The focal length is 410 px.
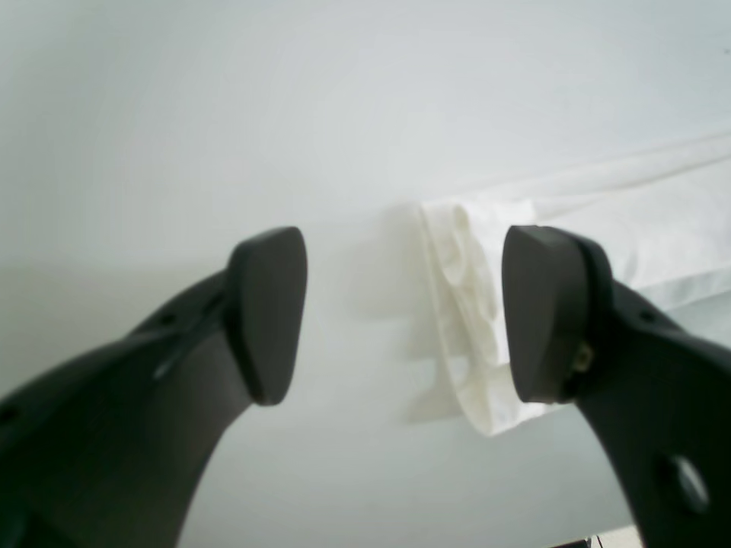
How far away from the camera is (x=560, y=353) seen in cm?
7.7

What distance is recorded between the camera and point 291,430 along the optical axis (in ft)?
0.738

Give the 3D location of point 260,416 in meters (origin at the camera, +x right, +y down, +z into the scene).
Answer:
(-0.054, 0.075, 0.225)

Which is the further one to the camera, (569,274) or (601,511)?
(601,511)

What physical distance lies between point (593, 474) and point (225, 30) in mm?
294

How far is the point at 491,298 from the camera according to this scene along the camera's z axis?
0.649 feet

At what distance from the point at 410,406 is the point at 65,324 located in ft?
0.586

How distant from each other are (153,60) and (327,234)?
109 millimetres

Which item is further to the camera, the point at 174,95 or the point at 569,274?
the point at 174,95

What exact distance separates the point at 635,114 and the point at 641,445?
0.579 feet

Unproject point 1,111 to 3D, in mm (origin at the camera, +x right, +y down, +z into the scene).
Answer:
(-167, -75, 210)

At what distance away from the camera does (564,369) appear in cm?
7.9

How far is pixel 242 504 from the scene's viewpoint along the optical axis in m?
0.233

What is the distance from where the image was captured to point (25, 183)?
215 millimetres

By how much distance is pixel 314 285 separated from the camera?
211mm

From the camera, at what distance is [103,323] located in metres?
0.222

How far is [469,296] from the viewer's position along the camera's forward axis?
0.205 meters

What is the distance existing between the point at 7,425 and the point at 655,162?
23.8 centimetres

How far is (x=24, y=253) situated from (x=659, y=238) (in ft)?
1.025

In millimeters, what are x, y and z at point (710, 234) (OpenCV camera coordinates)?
(175, -20, 190)
